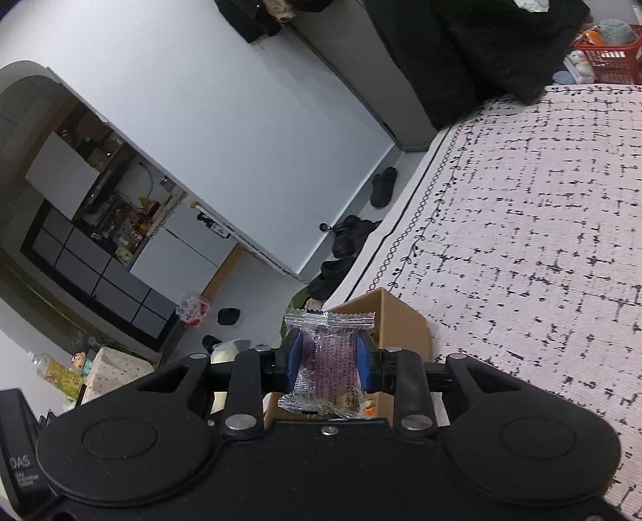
**Question:** Which object has the greater depth, the spot at column 313, row 376 or the spot at column 273, row 260? Format: JSON
**Answer:** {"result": "spot at column 273, row 260"}

**Question:** Which object has the greater depth, the spot at column 431, row 342 or the spot at column 132, row 139? Format: JSON
**Answer:** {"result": "spot at column 132, row 139"}

**Question:** Which object has the greater depth, the spot at column 98, row 194 or the spot at column 268, row 131? Format: JSON
**Answer:** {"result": "spot at column 98, row 194"}

**Question:** If I'm looking through this camera, how far away is the spot at column 250, row 277? (in cm) No need to be exact. Format: JSON
**Answer:** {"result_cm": 196}

**Question:** How much distance lies between the spot at column 431, row 342 and the spot at column 250, row 277, point to point? (in cm) No need to be exact. Format: JSON
**Answer:** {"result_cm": 177}

**Question:** How far does the spot at column 313, row 376 sit from the spot at column 273, row 260? (in cm) No need to be exact. Format: JSON
**Answer:** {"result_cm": 128}

**Question:** Any idea how far the spot at column 132, row 139 is from the spot at column 268, row 131? (in cm) No need to be exact. Format: JSON
**Answer:** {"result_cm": 59}

